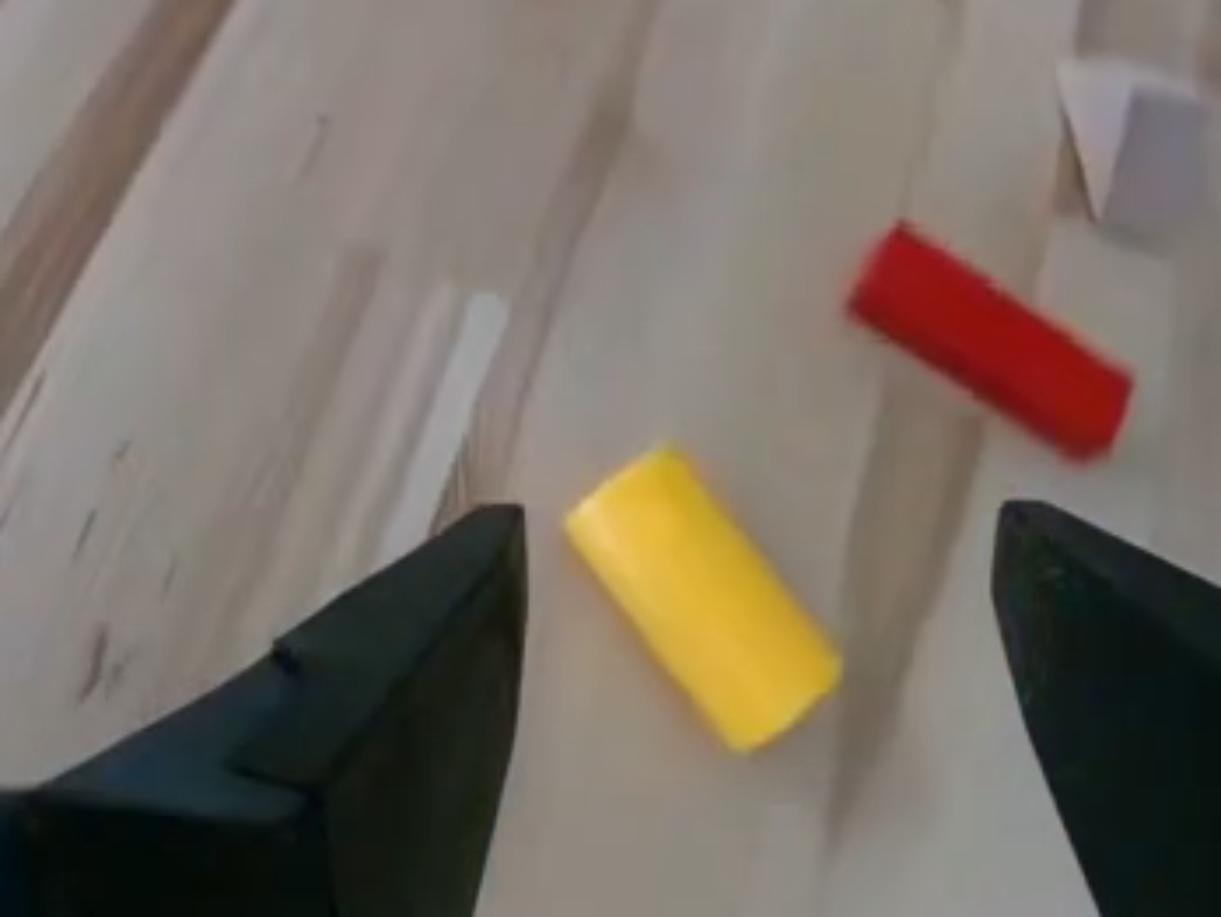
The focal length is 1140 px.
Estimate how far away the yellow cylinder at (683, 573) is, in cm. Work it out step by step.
Physical span ≈ 6.0 cm
Endpoints: (609, 480), (797, 715)
Apparent span = sqrt((797 - 609)^2 + (715 - 480)^2) = 301 px
Distance from the camera = focal length * physical span / apparent span = 1140 * 6.0 / 301 = 22.7 cm
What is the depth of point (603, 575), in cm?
23.7
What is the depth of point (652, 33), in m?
0.30
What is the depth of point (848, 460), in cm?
27.6
